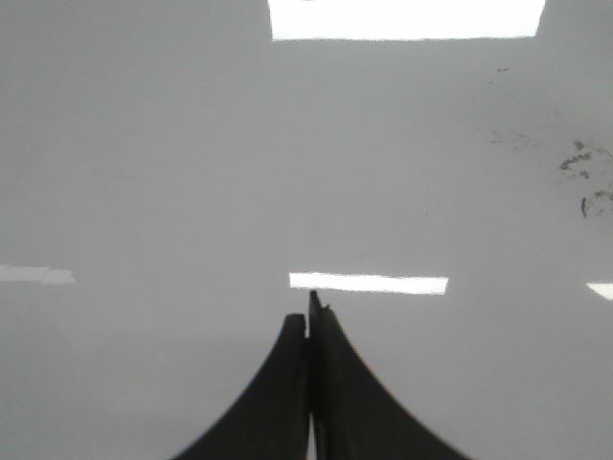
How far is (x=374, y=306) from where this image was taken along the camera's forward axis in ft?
1.098

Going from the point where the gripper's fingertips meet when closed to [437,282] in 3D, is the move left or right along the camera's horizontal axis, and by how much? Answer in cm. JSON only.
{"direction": "right", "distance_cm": 9.2}

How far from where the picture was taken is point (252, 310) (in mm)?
338

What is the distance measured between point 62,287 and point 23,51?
0.196m

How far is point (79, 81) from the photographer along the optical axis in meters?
0.379

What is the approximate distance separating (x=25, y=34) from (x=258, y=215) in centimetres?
24.7

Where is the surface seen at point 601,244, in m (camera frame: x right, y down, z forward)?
(0.209, 0.018, 0.334)

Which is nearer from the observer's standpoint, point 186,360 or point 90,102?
point 186,360

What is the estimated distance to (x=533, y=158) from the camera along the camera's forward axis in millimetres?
348

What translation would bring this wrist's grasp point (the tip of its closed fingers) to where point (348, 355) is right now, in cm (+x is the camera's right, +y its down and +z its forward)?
(0.6, -0.6, -2.6)

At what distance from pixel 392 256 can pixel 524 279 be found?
0.092 metres

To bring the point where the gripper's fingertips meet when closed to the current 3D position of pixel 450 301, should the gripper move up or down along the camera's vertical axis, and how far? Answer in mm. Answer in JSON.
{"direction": "down", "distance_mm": 26}

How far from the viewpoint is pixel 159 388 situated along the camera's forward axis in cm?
33.2

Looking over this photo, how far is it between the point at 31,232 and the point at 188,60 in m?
0.178

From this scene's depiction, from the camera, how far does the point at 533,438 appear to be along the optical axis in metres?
0.317

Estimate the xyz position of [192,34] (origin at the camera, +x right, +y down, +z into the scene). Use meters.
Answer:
(-0.090, -0.148, 0.381)

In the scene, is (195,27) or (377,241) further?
(195,27)

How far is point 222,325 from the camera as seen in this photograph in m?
0.337

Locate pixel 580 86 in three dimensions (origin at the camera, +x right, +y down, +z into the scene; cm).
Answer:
(20.8, -9.9, 35.7)

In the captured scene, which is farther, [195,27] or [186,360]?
[195,27]

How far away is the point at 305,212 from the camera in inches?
13.75

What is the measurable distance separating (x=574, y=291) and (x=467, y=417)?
0.113m

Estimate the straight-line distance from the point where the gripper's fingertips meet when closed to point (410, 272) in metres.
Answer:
0.233

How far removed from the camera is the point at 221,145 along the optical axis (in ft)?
1.190

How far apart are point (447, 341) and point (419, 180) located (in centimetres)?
11.6
